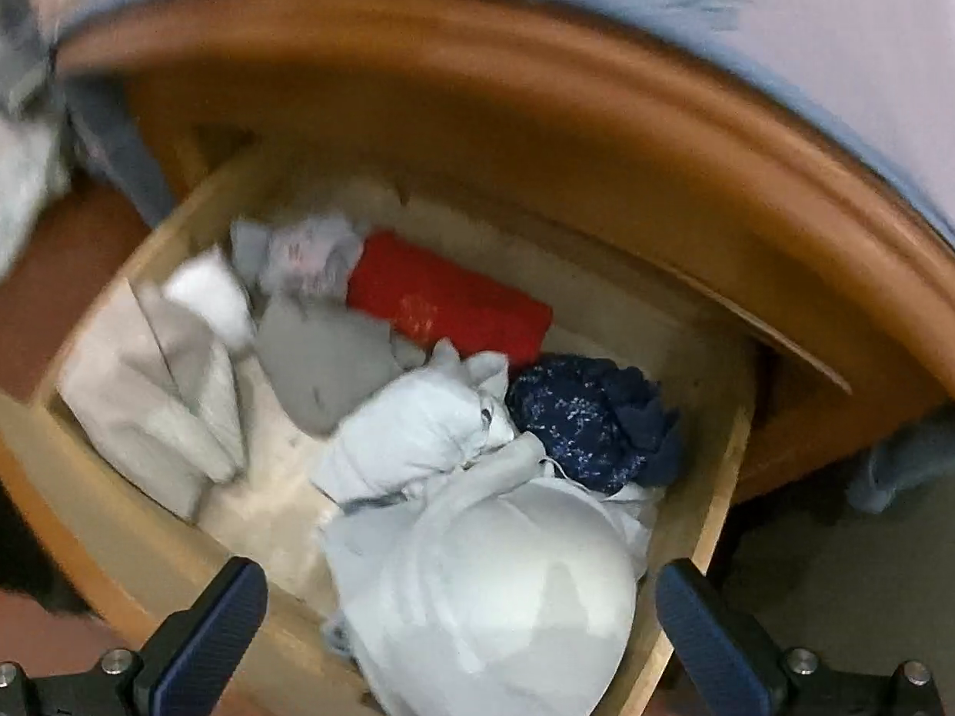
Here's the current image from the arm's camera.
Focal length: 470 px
Operator: What's the minimum gripper opening that fits around the white garment at 444,413? Reply in plain English.
Robot: The real-world width of the white garment at 444,413 is close to 5.4 cm.
Operator: Compute the real length of the white garment at 444,413. Reply in plain English.
Robot: A ruler laid along the white garment at 444,413 would read about 12.8 cm.
Operator: Which is at less depth: the white garment at 444,413 or the drawer at 136,562? Reply in plain English.
Robot: In the comparison between the white garment at 444,413 and the drawer at 136,562, the closer to the camera is the drawer.
